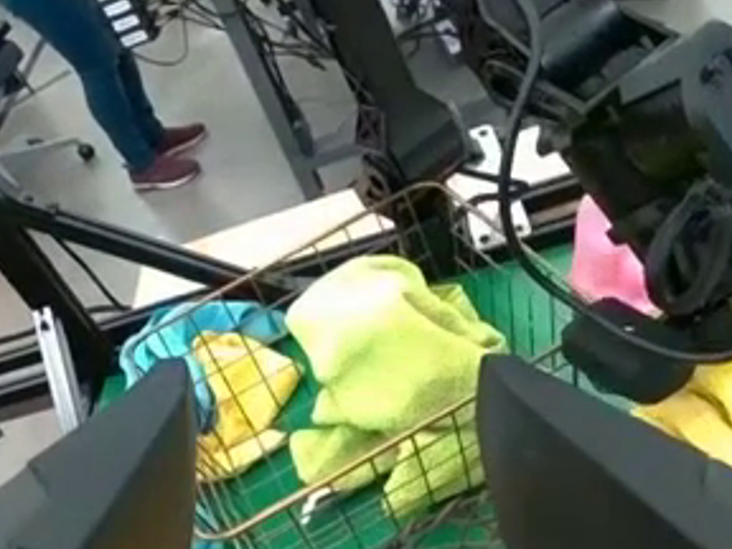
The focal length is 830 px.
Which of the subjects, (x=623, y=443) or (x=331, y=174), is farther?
(x=331, y=174)

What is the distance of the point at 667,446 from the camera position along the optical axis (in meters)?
0.080

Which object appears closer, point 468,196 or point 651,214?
point 651,214

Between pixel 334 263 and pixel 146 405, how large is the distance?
0.717 metres

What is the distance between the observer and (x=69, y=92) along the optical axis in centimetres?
356.4

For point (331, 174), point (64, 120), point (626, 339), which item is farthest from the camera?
point (64, 120)

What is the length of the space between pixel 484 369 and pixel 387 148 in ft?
1.902

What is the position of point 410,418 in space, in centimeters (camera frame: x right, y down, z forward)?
(2.7, 9.6, 56.0)

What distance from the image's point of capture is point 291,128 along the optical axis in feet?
7.863

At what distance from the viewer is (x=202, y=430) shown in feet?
2.166

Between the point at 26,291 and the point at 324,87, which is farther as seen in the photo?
the point at 324,87

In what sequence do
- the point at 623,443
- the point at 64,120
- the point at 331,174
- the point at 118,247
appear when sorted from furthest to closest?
the point at 64,120, the point at 331,174, the point at 118,247, the point at 623,443

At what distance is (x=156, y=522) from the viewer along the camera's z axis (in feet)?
0.253

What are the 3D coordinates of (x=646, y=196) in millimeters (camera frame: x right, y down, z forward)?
(148, -42, 463)

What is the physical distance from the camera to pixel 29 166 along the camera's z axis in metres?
3.242

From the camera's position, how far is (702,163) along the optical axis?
41.9 centimetres

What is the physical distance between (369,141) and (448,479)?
0.279 meters

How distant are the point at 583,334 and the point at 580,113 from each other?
0.447ft

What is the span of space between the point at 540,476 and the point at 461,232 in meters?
0.677

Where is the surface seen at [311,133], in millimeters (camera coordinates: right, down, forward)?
(-173, -428, 2491)

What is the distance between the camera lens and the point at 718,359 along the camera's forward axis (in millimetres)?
450

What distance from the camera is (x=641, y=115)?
1.415 ft

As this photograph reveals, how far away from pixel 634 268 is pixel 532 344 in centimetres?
9.7
